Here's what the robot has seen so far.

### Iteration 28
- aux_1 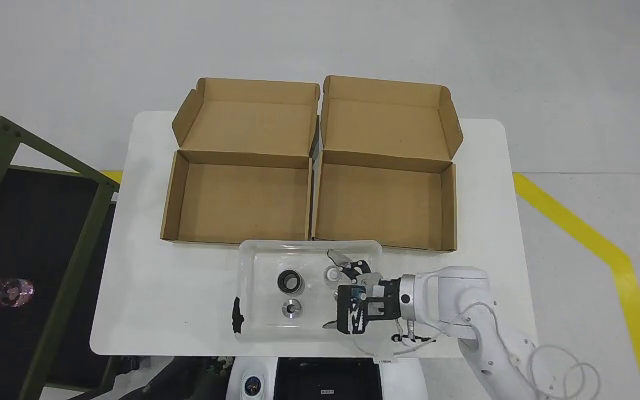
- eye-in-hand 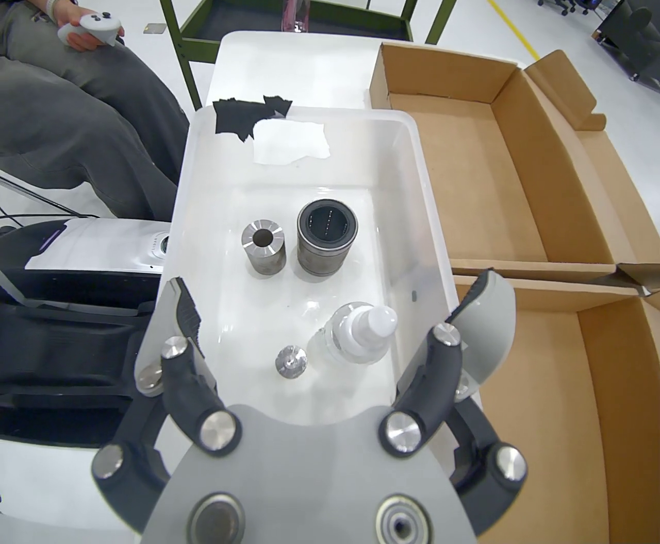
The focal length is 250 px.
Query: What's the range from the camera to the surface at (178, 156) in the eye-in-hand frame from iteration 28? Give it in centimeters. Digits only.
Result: 64.7
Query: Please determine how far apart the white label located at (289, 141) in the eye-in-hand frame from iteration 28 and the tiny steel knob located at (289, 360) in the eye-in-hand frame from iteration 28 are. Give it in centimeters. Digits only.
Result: 20.3

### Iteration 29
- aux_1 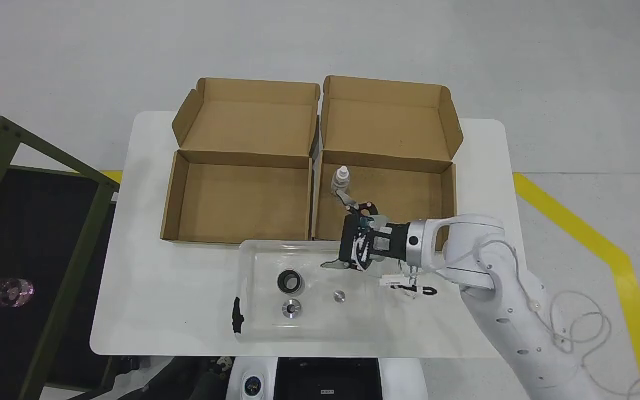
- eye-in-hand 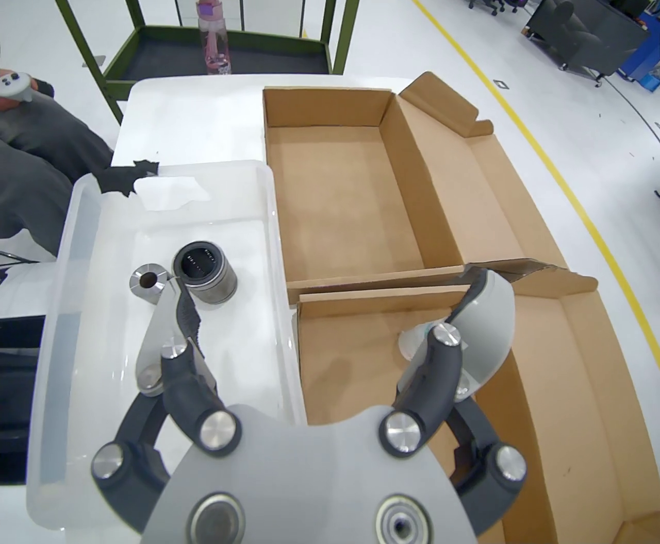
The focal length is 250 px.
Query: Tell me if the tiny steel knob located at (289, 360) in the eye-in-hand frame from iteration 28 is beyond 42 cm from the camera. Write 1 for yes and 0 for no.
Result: 0

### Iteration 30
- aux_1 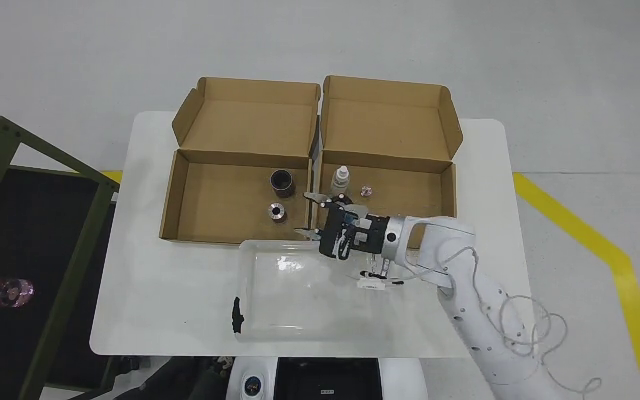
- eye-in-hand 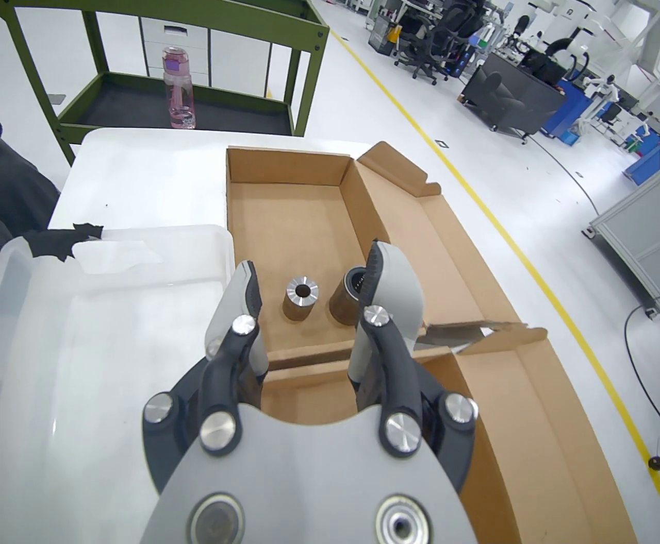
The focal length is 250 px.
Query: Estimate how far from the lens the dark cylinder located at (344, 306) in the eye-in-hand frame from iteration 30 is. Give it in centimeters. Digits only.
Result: 30.2
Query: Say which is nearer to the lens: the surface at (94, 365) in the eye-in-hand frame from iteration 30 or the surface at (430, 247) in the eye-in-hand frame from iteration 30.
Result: surface at (94, 365) in the eye-in-hand frame from iteration 30
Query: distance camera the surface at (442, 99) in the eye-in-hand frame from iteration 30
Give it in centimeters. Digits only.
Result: 300.9
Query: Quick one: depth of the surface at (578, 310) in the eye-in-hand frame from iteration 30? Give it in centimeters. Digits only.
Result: 143.7
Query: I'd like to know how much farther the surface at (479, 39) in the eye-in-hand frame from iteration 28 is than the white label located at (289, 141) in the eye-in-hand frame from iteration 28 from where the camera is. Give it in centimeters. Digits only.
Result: 141.9
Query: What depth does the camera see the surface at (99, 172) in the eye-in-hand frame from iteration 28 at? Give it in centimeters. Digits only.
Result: 48.9
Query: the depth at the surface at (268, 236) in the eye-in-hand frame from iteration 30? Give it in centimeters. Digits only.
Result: 38.3
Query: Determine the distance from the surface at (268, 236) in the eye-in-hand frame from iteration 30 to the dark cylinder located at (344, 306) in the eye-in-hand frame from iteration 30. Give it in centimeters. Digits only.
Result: 16.6
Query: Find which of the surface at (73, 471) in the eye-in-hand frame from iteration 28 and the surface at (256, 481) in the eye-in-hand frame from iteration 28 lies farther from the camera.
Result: surface at (73, 471) in the eye-in-hand frame from iteration 28
